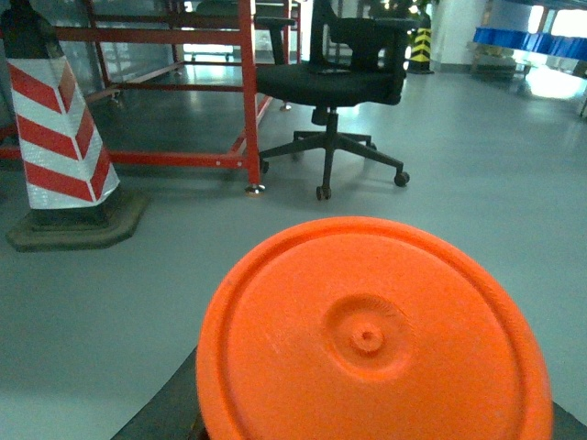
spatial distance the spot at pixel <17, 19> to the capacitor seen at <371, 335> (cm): 125.4
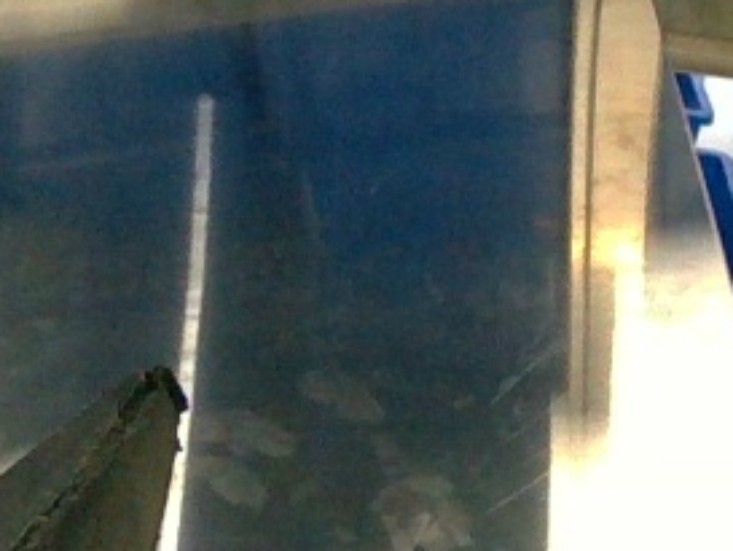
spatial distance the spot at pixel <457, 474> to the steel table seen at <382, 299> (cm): 10.2
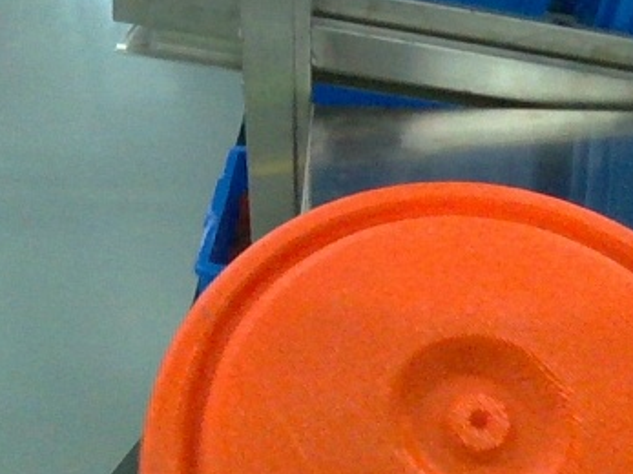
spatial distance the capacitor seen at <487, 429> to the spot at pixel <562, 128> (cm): 64.7
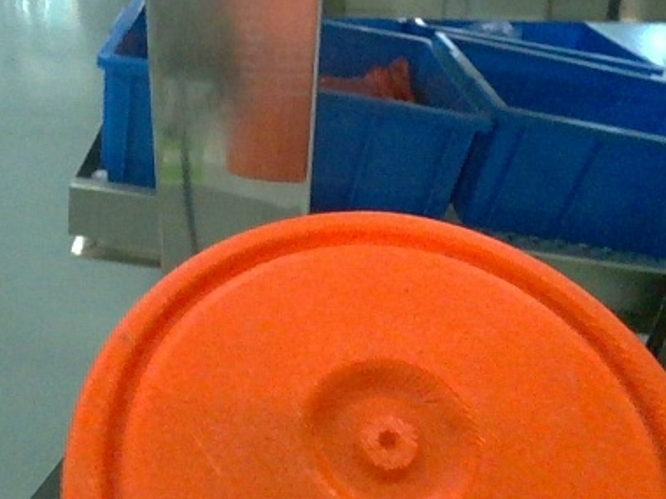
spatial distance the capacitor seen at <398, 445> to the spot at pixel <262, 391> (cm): 1.4
